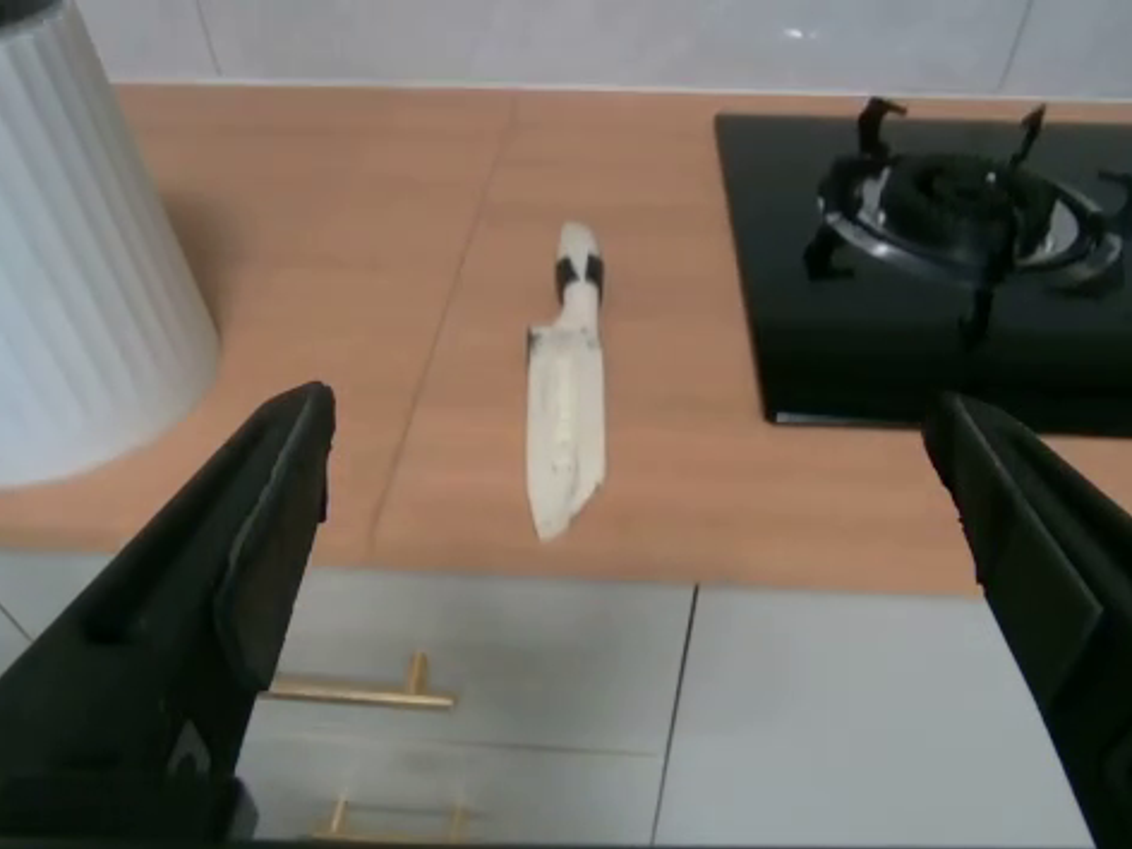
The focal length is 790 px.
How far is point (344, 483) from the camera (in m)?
0.376
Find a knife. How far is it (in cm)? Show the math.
Location: (567, 416)
Endpoints: (528, 382), (603, 382)
Apparent size = 603 - 528 = 75 px
Actual size ≈ 3.9 cm
Depth = focal length · actual size / apparent size = 790 · 3.9 / 75 = 41.1 cm
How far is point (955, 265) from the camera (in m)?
0.507
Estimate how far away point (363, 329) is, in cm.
45.4
